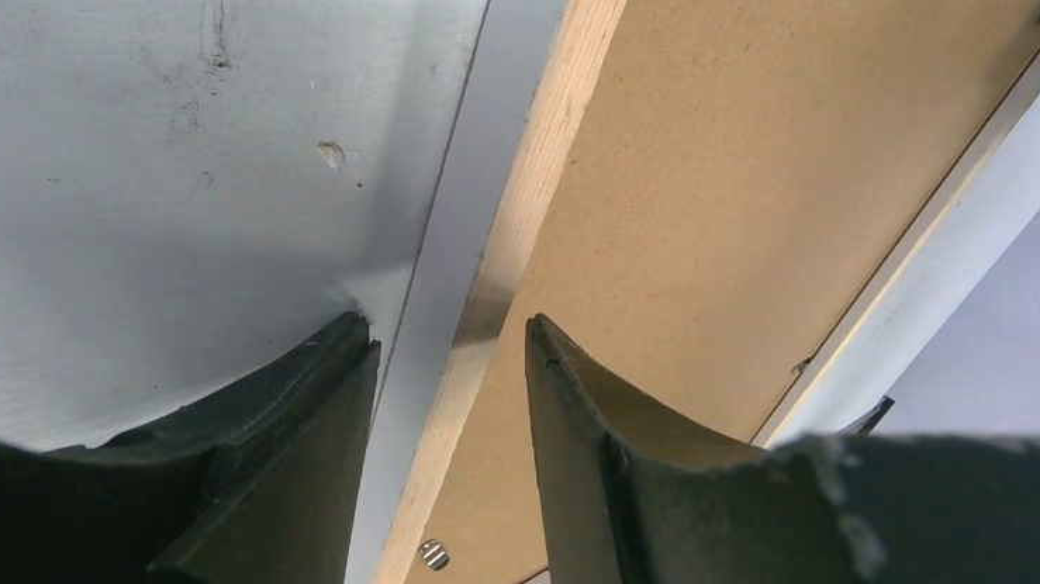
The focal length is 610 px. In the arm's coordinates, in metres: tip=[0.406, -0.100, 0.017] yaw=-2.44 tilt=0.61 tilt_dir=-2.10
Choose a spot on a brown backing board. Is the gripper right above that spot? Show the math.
Brown backing board: pixel (825, 41)
Spot straight below the gripper: (443, 323)
Error right in the picture ≈ 0.133 m
Error up in the picture ≈ 0.043 m
Picture right, in the arm's axes = (cos(yaw), sin(yaw)) = (cos(-2.44), sin(-2.44)) = (-0.764, -0.645)
Picture up, in the arm's axes = (-sin(yaw), cos(yaw)) = (0.645, -0.764)
Move = error right × picture right + error up × picture up = 0.133 × (-0.764, -0.645) + 0.043 × (0.645, -0.764) = (-0.074, -0.119) m
New position = tip + move = (0.406, -0.100) + (-0.074, -0.119) = (0.332, -0.219) m
Length of the move = √((-0.074)² + (-0.119)²) = 0.140 m
Lined up (within 0.02 m)? 0.140 ≥ 0.02, so no
